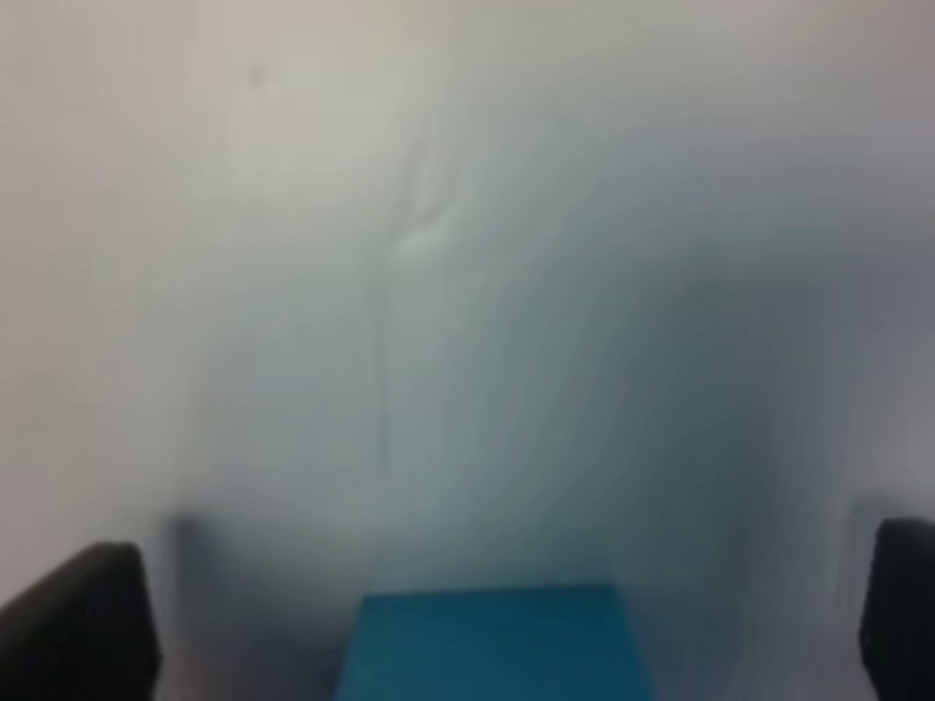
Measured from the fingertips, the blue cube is 1.0 centimetres away.
